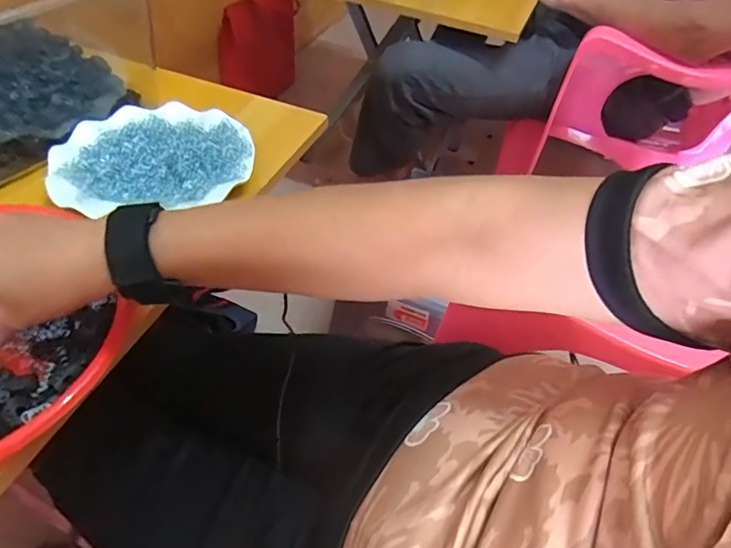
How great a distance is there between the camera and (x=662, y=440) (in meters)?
0.230

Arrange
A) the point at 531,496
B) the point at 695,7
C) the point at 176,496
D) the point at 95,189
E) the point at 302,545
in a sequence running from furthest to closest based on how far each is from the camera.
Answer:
the point at 695,7
the point at 95,189
the point at 176,496
the point at 302,545
the point at 531,496

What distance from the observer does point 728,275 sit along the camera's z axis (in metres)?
0.213

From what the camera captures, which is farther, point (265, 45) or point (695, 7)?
point (265, 45)

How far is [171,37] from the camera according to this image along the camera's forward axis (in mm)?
1289

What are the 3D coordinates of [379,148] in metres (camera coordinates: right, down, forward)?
(0.028, -0.247, 1.023)

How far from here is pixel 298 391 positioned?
464 millimetres

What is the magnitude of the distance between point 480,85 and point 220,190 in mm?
609

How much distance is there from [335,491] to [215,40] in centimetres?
130.4

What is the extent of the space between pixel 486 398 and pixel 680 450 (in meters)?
0.137

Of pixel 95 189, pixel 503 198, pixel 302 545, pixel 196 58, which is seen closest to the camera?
pixel 503 198

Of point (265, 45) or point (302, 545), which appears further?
point (265, 45)

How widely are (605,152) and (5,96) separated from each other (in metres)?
0.995

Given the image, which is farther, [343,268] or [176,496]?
[176,496]

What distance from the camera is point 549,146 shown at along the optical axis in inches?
41.86

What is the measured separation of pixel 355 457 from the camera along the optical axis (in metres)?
0.405

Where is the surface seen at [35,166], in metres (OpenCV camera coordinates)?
(-0.310, -0.101, 0.491)

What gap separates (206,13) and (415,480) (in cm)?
131.9

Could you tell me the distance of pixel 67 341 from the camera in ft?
1.205

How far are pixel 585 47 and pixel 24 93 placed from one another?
814 mm

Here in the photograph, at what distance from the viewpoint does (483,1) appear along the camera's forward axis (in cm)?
94.5

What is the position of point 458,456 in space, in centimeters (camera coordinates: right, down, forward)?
(5.5, 10.8, 30.9)

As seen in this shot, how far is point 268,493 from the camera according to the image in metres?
0.417
